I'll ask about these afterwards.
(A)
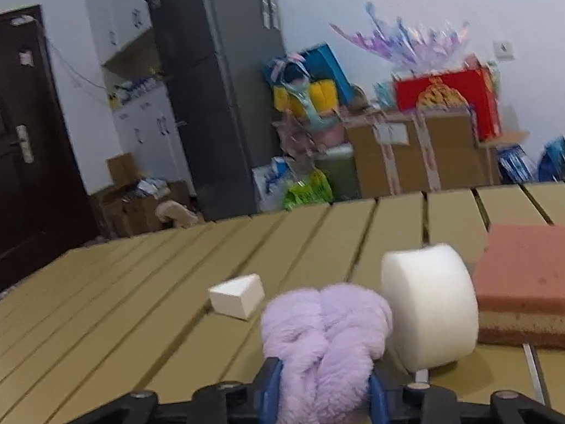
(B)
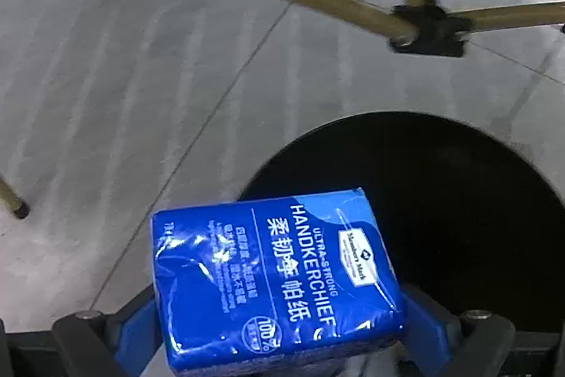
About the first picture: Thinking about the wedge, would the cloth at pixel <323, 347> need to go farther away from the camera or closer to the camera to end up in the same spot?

Farther.

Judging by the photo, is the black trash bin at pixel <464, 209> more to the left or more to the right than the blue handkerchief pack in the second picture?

Right.

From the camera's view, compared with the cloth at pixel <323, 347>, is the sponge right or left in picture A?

Right.

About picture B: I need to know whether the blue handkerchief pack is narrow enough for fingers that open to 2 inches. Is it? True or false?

False.

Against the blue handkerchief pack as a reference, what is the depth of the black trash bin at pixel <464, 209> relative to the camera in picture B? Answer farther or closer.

Farther.

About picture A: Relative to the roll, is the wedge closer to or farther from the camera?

Farther.

